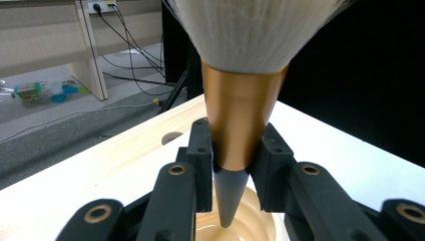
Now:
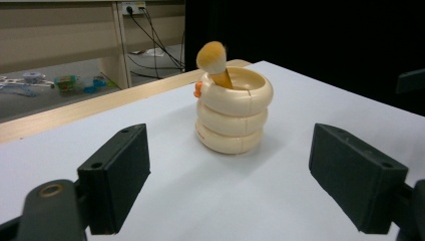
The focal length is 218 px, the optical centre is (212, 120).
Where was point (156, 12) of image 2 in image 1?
[129, 9]
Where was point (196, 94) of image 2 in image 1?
out of view
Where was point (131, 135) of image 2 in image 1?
on the gripper
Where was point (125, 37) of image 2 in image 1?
[94, 39]
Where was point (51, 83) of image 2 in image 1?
[12, 92]
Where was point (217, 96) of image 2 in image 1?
out of view
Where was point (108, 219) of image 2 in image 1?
on the gripper
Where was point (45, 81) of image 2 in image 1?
[5, 89]
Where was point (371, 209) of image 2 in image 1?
on the gripper
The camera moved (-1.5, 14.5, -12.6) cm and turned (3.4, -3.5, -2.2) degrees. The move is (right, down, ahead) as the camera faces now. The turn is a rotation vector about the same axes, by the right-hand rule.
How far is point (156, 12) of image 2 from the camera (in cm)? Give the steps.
Match in image 1: (129, 9)
Lens distortion: small
Without the rotation = (129, 9) rotated by (-3.4, 3.5, 2.2) degrees = (150, 24)
Parallax in y = 24 − 12 = 12 px
Pixels from centre = 24 − 120 = -96 px
Depth = (focal length × move down − pixels from centre × move ahead) ÷ parallax = (218 × 14.5 − (-96) × (-12.6)) ÷ 12 = (3161 − 1209.6) ÷ 12 = 1951.4 ÷ 12 = 162.6 cm
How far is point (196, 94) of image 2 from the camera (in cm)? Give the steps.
Match in image 1: out of view, so can't triangulate
Depth ≈ 28.5 cm
